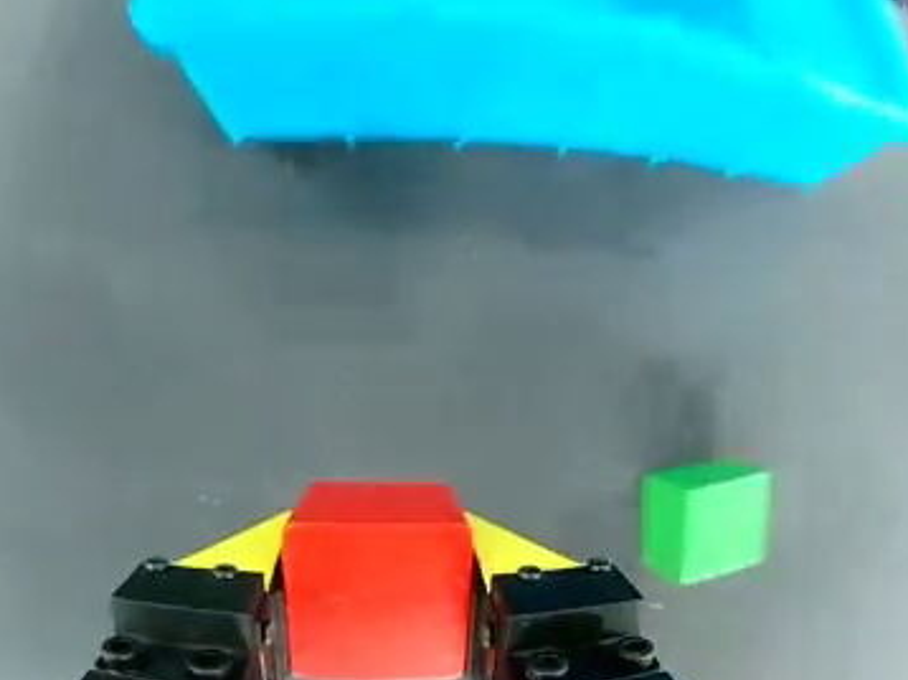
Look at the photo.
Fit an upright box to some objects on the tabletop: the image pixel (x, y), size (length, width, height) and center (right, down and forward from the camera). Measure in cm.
- green cube: [698, 521]; [3.7, 3.5, 2.9]; [8.0, 5.5, 15.2] cm

